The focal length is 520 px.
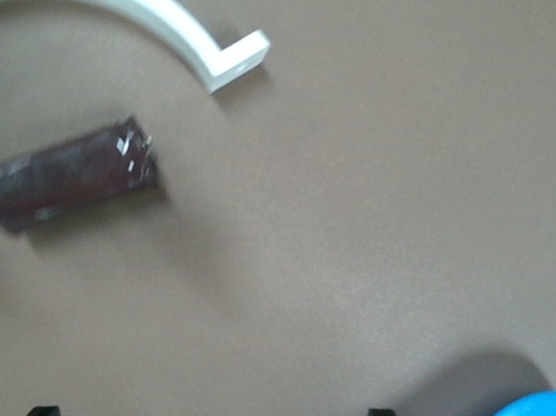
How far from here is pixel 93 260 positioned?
216 mm

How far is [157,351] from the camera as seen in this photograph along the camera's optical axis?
222 mm

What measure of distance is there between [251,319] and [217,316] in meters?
0.015

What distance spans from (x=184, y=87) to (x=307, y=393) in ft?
0.480

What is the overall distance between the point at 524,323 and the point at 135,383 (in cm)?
18.3

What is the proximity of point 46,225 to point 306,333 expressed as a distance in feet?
0.401

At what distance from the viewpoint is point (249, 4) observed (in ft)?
0.729

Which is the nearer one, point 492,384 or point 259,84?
point 259,84

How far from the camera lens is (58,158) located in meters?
0.188

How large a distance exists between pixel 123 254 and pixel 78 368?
0.177 ft

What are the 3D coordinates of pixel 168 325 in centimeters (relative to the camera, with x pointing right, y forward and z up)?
(-4.8, 22.2, -5.2)

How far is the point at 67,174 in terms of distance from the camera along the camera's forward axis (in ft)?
0.618

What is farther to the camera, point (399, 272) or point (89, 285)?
point (399, 272)

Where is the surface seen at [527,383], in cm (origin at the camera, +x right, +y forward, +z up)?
(12.0, 25.1, -8.5)

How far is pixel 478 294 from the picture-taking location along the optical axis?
0.245m

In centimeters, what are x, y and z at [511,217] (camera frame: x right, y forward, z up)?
(10.7, 24.5, -0.5)

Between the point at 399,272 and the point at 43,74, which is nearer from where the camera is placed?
the point at 43,74

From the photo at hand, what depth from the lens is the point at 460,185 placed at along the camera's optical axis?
0.241m

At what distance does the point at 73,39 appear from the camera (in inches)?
8.31

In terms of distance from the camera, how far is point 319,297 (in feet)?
0.763

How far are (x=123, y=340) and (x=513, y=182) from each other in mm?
190
